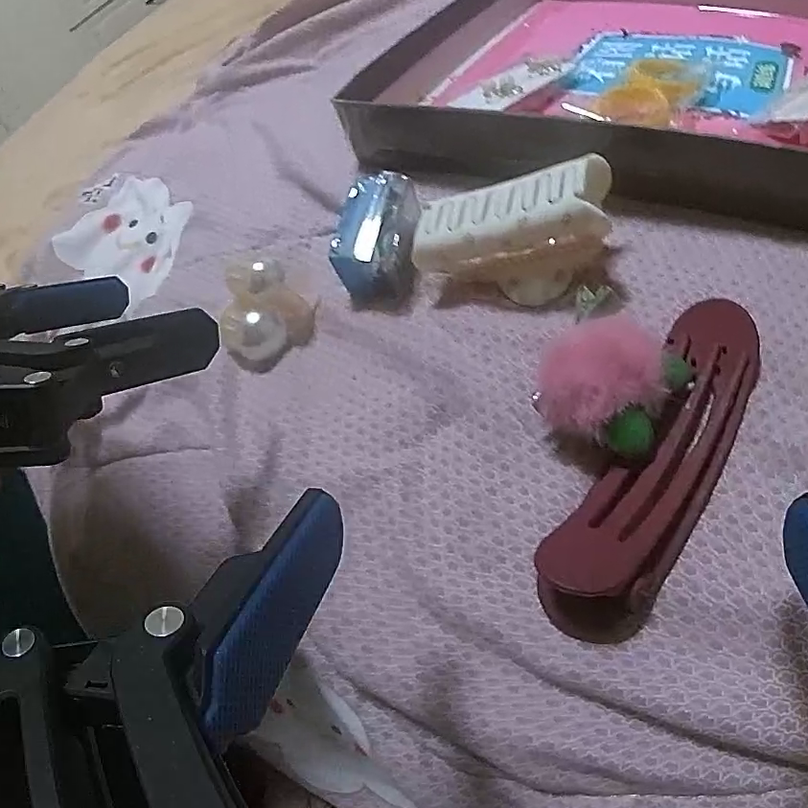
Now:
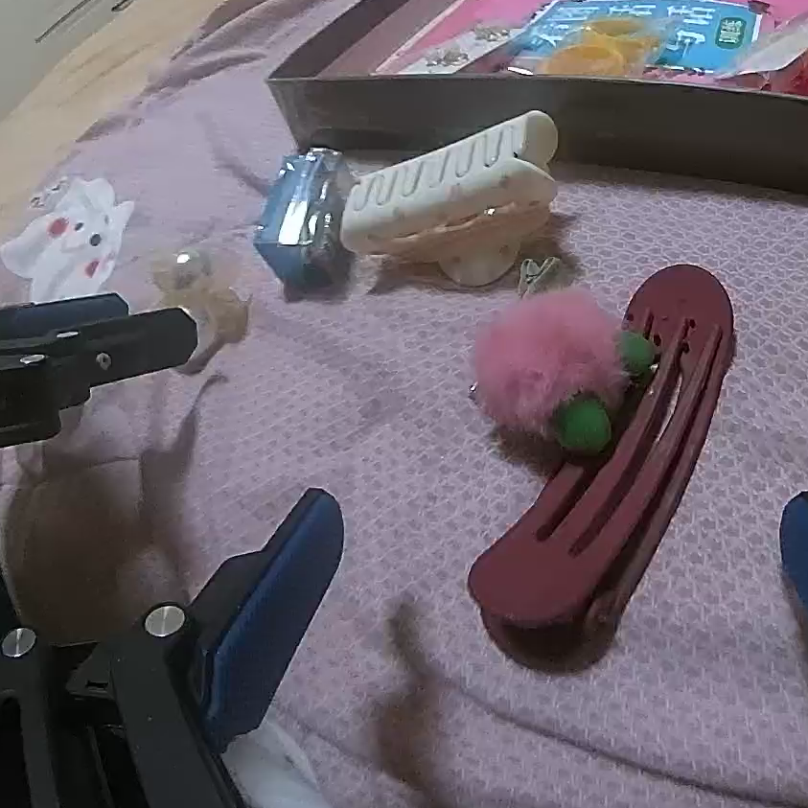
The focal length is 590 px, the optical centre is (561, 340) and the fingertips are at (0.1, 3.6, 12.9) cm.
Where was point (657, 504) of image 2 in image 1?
[690, 502]
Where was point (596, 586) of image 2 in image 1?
[639, 567]
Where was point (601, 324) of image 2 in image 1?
[649, 348]
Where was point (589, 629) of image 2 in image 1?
[633, 603]
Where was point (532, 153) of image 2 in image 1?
[590, 194]
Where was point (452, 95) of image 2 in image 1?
[512, 129]
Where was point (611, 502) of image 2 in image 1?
[653, 498]
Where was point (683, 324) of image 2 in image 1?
[717, 350]
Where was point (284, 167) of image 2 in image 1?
[355, 186]
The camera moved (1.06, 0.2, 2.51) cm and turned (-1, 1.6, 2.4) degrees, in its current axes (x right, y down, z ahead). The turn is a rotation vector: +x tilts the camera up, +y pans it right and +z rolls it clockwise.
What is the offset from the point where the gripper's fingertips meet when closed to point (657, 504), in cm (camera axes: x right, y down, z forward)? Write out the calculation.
Same point in image 1: (690, 502)
Lens distortion: too large to triangulate
Depth by eye: about 13.4 cm
Right of the camera: about 2.3 cm
Down from the camera: about 3.9 cm
Offset = (right, down, depth) - fingertips = (2.3, 3.9, 13.4) - (0.1, 3.6, 12.9) = (2.2, 0.3, 0.5) cm
Between the fingers? maybe
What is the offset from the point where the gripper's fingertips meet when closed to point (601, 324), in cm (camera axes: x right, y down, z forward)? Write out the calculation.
Same point in image 1: (649, 348)
Lens distortion: small
Corrected for the turn = (649, 348) rotated by (1, -1.6, -2.4) degrees = (632, 334)
Disparity in x = 632 - 601 = 31 px
Pixels from centre = 632 - 561 = 71 px
Depth = (focal length * move right - pixels from centre * move ahead) / disparity = (590 * 1.06 - 71 * 2.51) / 31 = (625.4 - 178.21) / 31 = 447.19 / 31 = 14.4 cm
Right of the camera = (x - centre x) * depth / focal length = (601 - 561) * 14.4 / 590 = 1.0 cm
Down from the camera = (y - centre y) * depth / focal length = (324 - 340) * 14.4 / 590 = -0.4 cm
Offset = (right, down, depth) - fingertips = (1.0, -0.4, 14.4) - (0.1, 3.6, 12.9) = (0.9, -4.0, 1.5) cm
Between the fingers? no
